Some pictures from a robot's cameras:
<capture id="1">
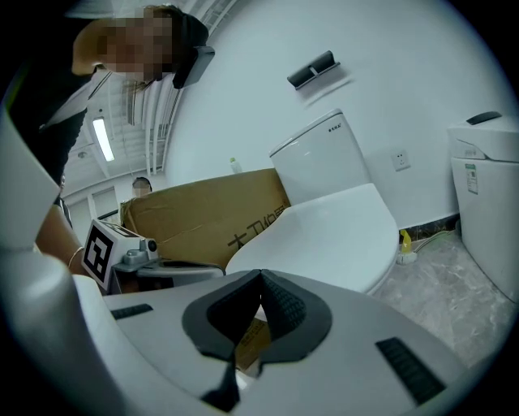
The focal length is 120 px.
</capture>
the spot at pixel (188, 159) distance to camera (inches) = 67.1
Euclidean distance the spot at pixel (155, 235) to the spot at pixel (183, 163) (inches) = 87.3
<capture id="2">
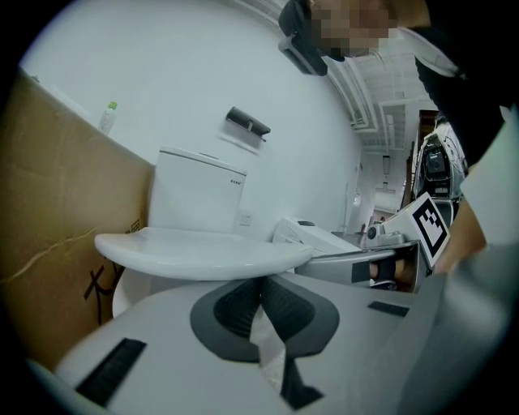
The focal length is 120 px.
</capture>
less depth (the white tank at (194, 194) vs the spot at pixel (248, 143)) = white tank at (194, 194)
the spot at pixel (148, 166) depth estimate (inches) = 12.2
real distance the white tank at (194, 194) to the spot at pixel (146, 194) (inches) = 7.3
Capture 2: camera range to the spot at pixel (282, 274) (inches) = 3.7
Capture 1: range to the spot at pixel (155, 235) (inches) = 8.9
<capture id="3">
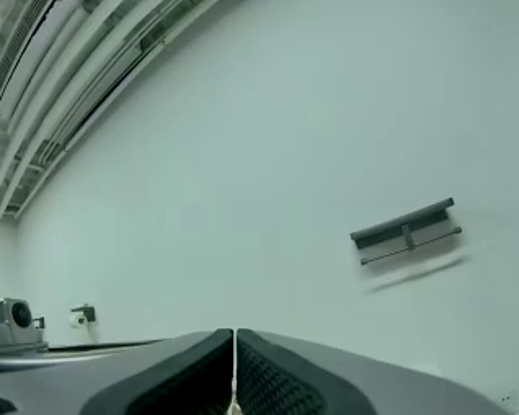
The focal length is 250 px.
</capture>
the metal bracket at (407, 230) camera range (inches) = 23.6
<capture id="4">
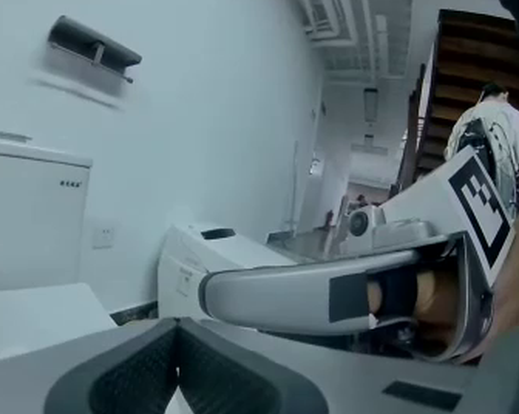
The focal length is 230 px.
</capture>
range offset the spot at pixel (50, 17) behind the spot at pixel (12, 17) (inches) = 3.6
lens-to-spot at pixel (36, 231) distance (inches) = 12.2
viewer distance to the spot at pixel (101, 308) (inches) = 14.1
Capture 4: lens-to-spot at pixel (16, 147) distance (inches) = 10.0
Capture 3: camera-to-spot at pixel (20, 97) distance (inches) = 52.4
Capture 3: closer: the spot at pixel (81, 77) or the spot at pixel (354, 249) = spot at pixel (354, 249)
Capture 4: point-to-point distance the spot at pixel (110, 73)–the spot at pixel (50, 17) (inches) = 10.4
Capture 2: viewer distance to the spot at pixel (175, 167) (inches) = 14.5
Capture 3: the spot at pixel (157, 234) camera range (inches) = 44.7
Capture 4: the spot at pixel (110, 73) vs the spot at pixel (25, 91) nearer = spot at pixel (25, 91)
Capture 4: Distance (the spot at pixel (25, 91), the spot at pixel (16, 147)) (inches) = 11.7
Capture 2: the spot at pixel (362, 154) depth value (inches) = 92.4
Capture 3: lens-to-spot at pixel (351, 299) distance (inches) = 27.8
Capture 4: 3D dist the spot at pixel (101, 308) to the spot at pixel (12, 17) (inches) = 31.1
